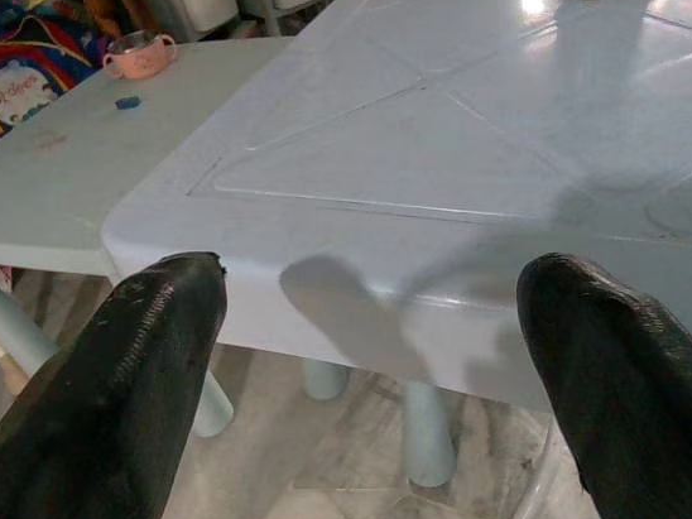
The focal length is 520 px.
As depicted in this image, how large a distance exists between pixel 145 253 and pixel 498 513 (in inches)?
31.92

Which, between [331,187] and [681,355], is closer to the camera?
[681,355]

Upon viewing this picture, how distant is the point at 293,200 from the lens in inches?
7.26

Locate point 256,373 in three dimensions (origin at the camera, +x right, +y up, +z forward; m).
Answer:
(-0.186, -0.237, 1.078)

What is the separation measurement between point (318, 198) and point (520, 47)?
0.459ft

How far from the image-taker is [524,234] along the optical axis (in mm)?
147

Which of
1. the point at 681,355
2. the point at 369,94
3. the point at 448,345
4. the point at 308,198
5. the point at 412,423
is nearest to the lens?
the point at 681,355

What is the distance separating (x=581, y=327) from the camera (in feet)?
0.26

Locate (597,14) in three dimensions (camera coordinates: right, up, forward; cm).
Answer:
(13.0, 12.7, 26.6)

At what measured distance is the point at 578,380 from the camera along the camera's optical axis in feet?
0.27

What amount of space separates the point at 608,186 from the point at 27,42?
4.785 ft

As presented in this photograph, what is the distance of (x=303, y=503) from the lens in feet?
2.84

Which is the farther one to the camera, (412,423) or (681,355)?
(412,423)

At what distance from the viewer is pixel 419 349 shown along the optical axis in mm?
151

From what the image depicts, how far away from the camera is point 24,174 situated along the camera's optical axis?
0.88 metres

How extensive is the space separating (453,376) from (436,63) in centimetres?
16.4

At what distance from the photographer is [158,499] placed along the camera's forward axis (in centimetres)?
7.3

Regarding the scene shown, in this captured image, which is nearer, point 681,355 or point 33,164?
point 681,355

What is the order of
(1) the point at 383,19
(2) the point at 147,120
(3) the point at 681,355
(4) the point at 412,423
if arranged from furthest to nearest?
1. (2) the point at 147,120
2. (4) the point at 412,423
3. (1) the point at 383,19
4. (3) the point at 681,355

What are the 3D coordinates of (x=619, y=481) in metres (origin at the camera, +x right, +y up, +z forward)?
(0.038, -0.031, 0.073)

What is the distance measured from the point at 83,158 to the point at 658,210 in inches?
36.26

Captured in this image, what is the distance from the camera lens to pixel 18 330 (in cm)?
102.7

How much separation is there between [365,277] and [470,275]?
0.095 feet
